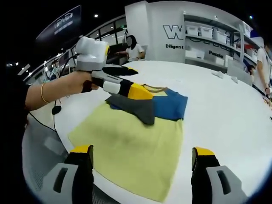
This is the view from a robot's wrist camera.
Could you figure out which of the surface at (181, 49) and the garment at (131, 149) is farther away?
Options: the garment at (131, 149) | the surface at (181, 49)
the surface at (181, 49)
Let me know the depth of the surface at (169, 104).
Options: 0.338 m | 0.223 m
0.338 m
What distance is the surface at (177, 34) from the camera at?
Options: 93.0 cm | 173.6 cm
173.6 cm
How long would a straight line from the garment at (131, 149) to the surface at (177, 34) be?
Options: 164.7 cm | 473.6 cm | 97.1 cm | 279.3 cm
279.3 cm
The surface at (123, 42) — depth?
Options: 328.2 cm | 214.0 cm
214.0 cm
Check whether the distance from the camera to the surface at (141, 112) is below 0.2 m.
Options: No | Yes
No
